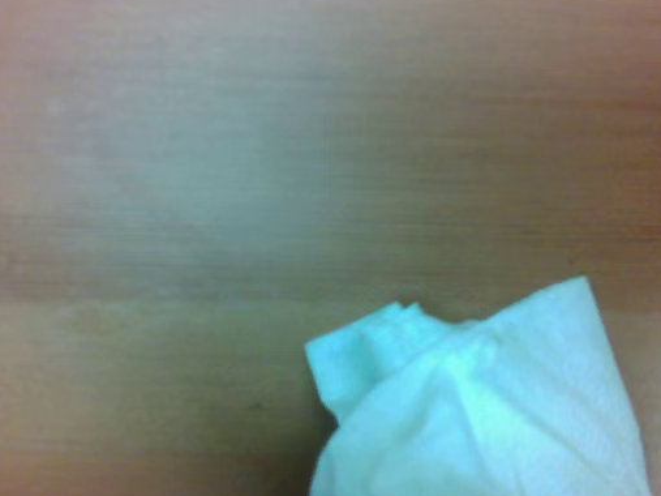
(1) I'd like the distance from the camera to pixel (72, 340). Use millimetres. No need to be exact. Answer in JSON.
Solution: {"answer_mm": 138}
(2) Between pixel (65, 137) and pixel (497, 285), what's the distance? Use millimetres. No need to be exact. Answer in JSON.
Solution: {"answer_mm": 79}
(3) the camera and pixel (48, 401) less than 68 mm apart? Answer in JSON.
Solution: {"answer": false}
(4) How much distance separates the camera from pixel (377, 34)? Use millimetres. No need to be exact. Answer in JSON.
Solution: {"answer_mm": 132}
